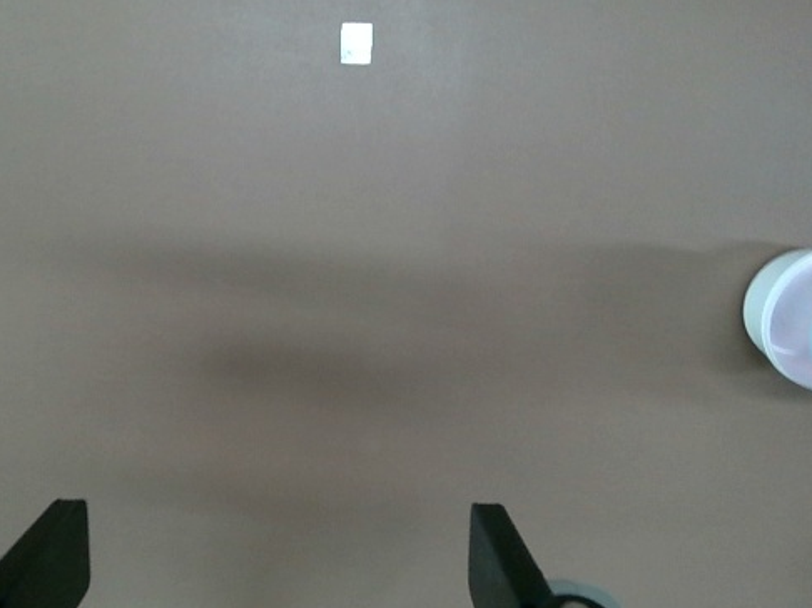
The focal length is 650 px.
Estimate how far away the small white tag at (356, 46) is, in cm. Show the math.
Real span ≈ 3.3 cm
Edge pixels: (356, 22), (356, 65)
Span in the image = 65 - 22 = 43 px
Depth = focal length * real span / span in the image = 650 * 3.3 / 43 = 49.9 cm
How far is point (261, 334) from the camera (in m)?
0.566
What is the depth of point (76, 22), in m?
0.514
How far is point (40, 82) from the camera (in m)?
0.524
